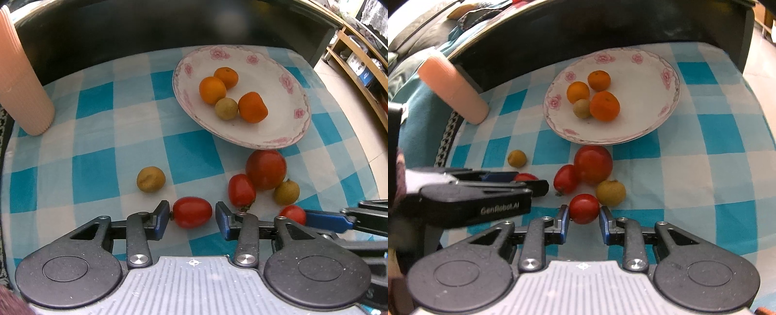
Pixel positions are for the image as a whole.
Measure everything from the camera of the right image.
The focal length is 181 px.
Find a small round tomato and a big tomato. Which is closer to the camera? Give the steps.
Small round tomato: pixel (584, 209), depth ≈ 13.3 cm
Big tomato: pixel (593, 164), depth ≈ 17.8 cm
Comparison: 13.3 < 17.8
Answer: small round tomato
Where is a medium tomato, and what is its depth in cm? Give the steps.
Position in the image: (565, 178)
Opposite edges: (561, 167), (570, 193)
Size in the image = √((570 − 561)² + (193 − 167)²) = 28 px
Physical size ≈ 3.1 cm
Distance from the camera = focal length × physical size ÷ size in the image = 181 × 3.1 ÷ 28 = 20.0 cm
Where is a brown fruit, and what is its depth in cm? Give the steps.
Position in the image: (610, 192)
Opposite edges: (595, 193), (626, 193)
Size in the image = 626 − 595 = 31 px
Physical size ≈ 3.1 cm
Distance from the camera = focal length × physical size ÷ size in the image = 181 × 3.1 ÷ 31 = 18.1 cm
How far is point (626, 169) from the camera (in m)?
0.198
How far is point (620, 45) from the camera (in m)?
0.268
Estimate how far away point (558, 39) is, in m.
0.264
